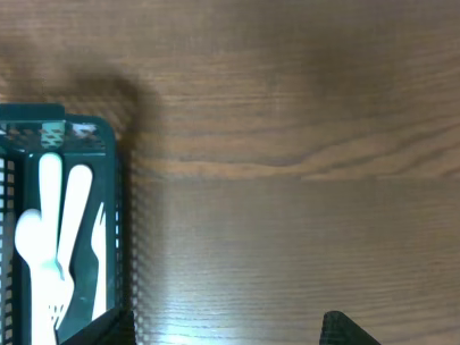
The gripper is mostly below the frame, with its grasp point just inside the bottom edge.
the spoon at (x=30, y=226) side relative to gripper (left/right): Left.
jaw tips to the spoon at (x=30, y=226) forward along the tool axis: 24 cm.
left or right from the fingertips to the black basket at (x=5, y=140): Left.
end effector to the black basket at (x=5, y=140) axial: 24 cm.
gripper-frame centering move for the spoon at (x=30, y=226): Left: 19 cm / down: 9 cm.
